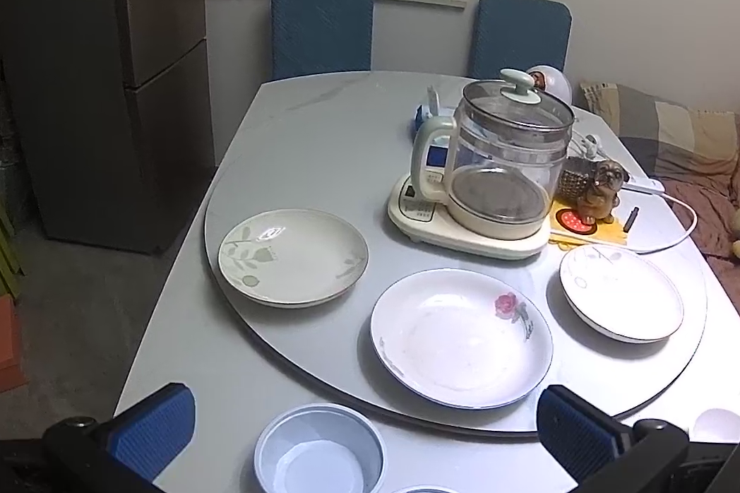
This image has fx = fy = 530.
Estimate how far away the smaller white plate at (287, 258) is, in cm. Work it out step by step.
Physical size ~ 18.9 cm
Opposite edges: (218, 258), (367, 258)
Apparent size = 367 - 218 = 149 px
Depth = focal length * physical size / apparent size = 530 * 18.9 / 149 = 67.2 cm
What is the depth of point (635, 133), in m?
1.773
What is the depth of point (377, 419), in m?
0.540
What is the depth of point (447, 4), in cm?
174.8
